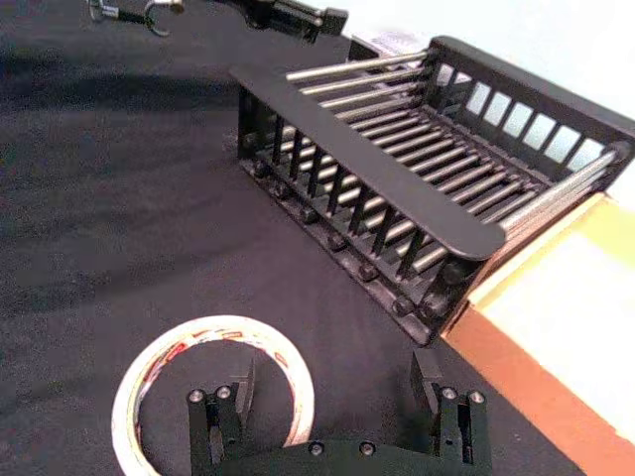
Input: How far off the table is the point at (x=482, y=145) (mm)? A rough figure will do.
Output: 17 mm.
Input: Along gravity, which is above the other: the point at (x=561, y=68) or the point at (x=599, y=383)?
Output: The point at (x=561, y=68).
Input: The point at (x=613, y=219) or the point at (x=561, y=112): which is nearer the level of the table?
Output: The point at (x=613, y=219).
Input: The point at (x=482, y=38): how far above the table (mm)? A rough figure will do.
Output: 75 mm.
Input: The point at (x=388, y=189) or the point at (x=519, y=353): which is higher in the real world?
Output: The point at (x=388, y=189).
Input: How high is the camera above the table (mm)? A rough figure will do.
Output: 197 mm.
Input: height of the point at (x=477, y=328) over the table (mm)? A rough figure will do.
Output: 26 mm.
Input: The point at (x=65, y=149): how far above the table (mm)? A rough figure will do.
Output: 0 mm.
